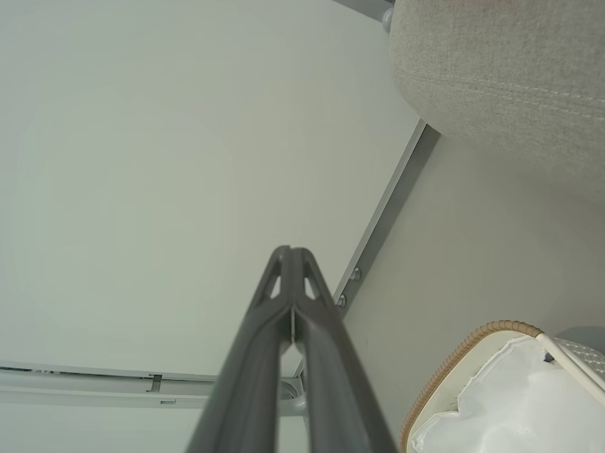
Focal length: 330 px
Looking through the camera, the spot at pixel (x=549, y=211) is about 0.521 m away.
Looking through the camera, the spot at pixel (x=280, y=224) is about 0.773 m away.
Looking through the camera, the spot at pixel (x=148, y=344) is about 0.849 m away.
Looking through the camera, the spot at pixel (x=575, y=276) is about 0.463 m away.
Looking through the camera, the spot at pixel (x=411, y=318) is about 0.740 m away.
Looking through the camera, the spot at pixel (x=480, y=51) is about 0.237 m away.
